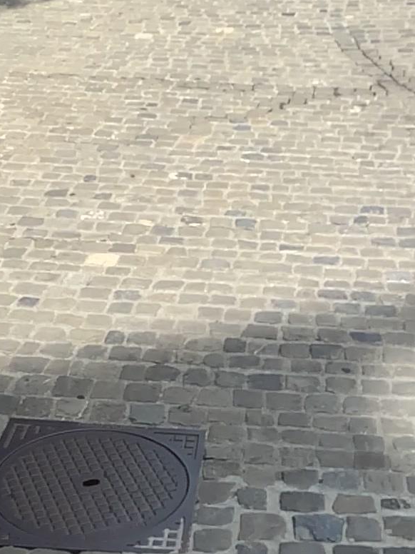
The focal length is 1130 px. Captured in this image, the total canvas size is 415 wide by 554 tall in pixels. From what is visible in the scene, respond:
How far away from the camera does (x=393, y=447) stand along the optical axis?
2.83m

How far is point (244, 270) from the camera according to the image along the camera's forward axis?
3803 mm

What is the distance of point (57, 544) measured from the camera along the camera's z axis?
2459 millimetres

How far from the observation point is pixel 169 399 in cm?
303

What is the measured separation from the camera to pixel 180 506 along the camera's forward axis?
259cm

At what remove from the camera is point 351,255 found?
394 centimetres

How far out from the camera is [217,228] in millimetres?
4133

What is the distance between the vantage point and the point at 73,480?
8.79 feet
